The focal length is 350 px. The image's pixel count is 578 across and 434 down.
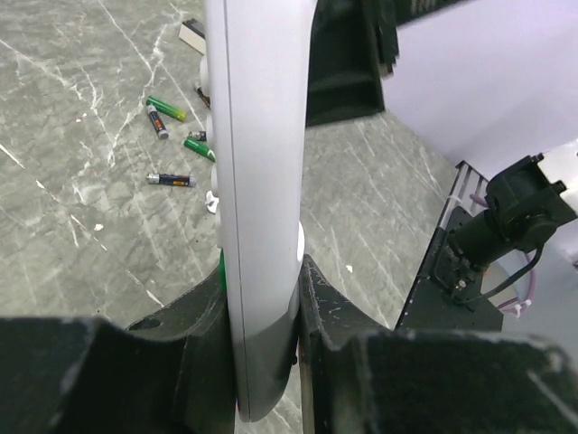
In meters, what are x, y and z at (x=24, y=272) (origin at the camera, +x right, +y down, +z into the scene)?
(-0.177, 0.036, 0.235)

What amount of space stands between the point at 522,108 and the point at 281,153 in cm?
73.0

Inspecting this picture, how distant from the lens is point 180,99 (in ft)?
1.371

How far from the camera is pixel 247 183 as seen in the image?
0.070m

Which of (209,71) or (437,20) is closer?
(209,71)

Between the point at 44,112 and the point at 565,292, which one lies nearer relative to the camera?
the point at 44,112

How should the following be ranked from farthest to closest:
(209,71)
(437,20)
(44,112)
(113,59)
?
(437,20) > (113,59) > (44,112) > (209,71)

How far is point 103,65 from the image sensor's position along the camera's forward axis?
15.37 inches

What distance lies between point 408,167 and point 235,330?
558mm

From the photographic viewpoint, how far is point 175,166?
1.156 feet

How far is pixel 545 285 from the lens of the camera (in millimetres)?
570

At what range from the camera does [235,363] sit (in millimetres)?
97

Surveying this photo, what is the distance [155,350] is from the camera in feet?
0.143

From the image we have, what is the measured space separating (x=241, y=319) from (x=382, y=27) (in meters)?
0.197

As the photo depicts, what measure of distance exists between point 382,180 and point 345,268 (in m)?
0.202

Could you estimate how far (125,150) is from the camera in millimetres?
334

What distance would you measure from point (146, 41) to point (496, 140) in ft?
2.078

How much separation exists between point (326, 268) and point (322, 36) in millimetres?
230

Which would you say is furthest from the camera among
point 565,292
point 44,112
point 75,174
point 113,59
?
point 565,292

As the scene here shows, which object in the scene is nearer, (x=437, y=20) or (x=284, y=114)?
(x=284, y=114)

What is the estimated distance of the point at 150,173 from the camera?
333mm

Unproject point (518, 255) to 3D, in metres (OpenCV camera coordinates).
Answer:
(0.390, 0.061, 0.590)

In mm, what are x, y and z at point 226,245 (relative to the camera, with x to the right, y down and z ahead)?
(-14, 6, 79)
